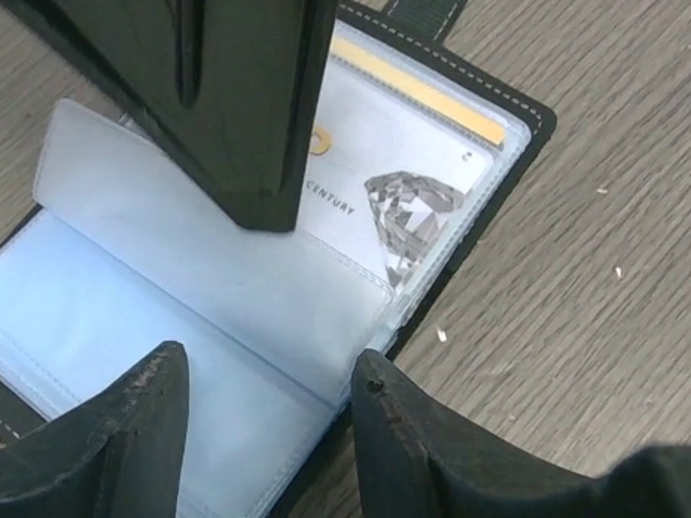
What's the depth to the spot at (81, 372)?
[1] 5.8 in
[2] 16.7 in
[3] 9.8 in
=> 1
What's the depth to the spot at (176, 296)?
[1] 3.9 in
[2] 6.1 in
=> 2
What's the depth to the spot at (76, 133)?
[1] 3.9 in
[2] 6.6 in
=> 2
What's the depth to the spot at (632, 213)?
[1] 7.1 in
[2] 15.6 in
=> 1
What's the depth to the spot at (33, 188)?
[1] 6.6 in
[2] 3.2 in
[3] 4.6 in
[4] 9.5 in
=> 1
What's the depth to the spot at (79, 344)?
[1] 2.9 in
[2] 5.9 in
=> 2
